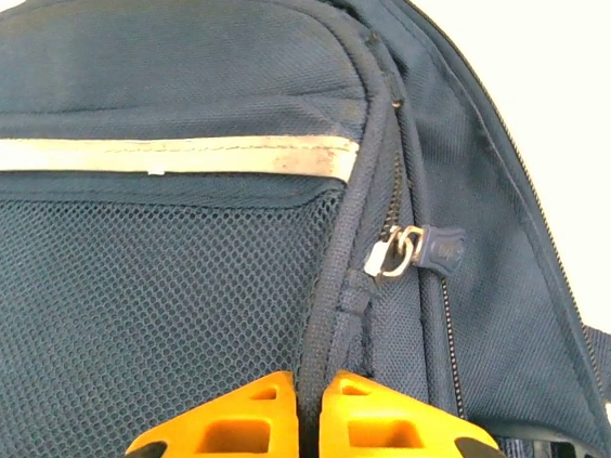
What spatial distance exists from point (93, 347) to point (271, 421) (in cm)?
7.1

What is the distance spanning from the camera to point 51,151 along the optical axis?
0.130 m

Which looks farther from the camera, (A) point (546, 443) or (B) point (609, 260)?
(B) point (609, 260)

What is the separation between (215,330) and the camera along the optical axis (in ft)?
0.358

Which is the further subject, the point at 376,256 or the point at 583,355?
the point at 583,355

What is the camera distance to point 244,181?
11.5 cm

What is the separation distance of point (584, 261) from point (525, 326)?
0.058 metres

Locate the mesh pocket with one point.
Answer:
(124, 325)

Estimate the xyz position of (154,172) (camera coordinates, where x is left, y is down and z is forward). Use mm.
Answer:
(44, -16, 122)

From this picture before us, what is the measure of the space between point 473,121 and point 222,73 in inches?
3.20

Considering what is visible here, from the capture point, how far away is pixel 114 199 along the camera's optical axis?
0.126 m

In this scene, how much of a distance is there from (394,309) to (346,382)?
0.097 feet

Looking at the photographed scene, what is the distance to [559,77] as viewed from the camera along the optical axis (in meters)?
0.186

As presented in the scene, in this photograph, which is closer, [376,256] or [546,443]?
[376,256]

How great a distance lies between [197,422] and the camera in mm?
69

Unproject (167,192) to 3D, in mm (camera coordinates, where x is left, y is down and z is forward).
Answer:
(40, -11, 122)

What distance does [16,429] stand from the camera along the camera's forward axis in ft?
0.375

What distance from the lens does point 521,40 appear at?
195 mm
